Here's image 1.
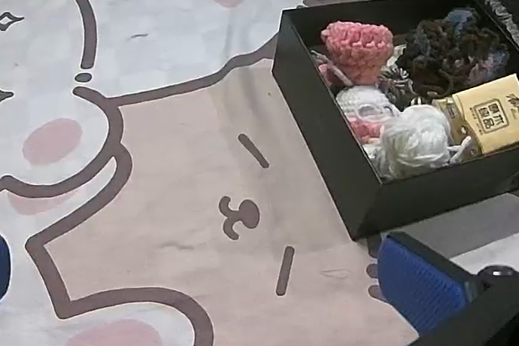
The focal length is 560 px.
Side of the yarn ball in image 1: right.
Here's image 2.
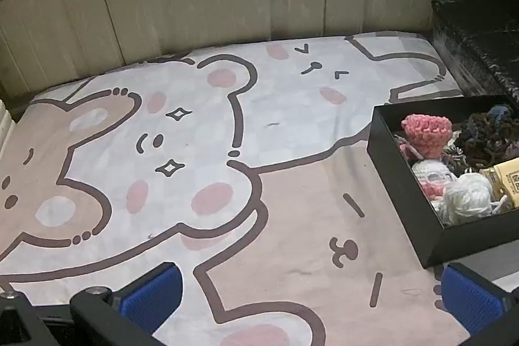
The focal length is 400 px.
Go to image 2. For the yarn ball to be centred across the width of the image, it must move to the left.
